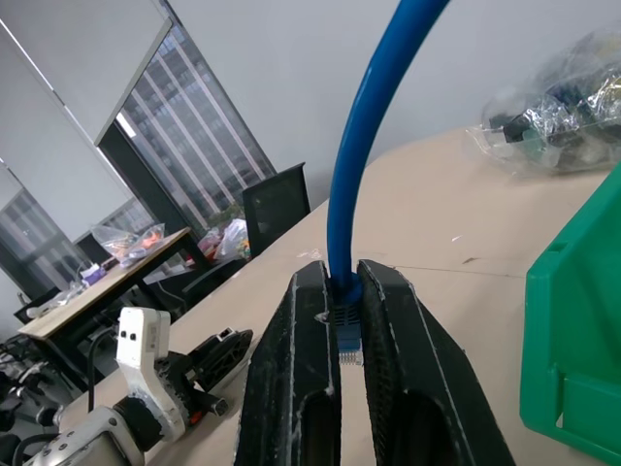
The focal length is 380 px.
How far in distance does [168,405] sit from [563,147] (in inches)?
15.62

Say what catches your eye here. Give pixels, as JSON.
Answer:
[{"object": "blue cable", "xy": [356, 141]}]

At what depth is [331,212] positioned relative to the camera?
78mm

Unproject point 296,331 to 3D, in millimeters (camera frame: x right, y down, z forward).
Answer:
(-2, 17, 66)

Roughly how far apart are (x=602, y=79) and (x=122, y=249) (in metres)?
1.64

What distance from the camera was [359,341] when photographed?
0.09 m

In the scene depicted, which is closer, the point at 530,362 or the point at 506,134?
the point at 530,362

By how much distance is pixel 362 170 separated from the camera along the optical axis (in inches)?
2.82

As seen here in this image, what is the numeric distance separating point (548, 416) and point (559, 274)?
0.175ft

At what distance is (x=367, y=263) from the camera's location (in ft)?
0.29

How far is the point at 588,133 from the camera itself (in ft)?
1.02

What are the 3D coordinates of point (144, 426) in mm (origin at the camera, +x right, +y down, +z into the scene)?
(-126, 151, 295)

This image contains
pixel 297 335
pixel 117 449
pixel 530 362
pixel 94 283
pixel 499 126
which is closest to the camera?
pixel 297 335

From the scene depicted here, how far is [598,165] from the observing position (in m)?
0.33

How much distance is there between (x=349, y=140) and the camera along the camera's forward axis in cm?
6.8

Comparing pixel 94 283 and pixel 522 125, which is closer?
pixel 522 125

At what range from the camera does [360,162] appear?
70mm
